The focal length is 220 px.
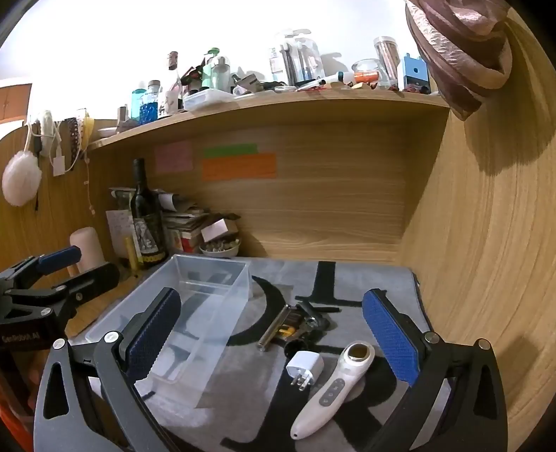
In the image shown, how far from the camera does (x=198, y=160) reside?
1.846ft

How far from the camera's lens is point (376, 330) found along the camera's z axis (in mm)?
87

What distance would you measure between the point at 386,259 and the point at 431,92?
42.1cm

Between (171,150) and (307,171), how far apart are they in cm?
40.6

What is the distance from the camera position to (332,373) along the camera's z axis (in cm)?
23.1

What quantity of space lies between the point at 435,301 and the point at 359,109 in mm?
344

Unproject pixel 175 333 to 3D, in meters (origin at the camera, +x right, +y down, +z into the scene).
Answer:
(-0.167, 0.177, 0.298)

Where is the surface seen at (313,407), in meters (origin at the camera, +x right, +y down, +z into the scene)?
(0.041, 0.194, 0.172)

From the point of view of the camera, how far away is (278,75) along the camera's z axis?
0.413m

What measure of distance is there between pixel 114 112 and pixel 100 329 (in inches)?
29.03

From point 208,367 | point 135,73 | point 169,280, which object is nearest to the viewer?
point 208,367

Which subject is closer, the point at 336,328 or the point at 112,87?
the point at 336,328

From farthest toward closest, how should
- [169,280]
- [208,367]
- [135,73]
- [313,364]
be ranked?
[135,73] > [169,280] > [208,367] > [313,364]

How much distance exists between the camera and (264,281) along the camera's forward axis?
1.487 feet

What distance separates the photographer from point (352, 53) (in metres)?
0.401

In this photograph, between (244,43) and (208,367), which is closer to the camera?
(208,367)

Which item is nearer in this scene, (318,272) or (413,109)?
(413,109)

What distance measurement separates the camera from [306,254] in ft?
1.886

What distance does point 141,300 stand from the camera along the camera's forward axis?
296 mm

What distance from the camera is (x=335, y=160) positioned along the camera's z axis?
487 mm

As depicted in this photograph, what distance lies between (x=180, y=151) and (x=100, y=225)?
0.321m

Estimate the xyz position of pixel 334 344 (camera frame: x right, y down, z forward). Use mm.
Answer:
(85, 174, 280)

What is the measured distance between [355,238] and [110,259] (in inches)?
27.36
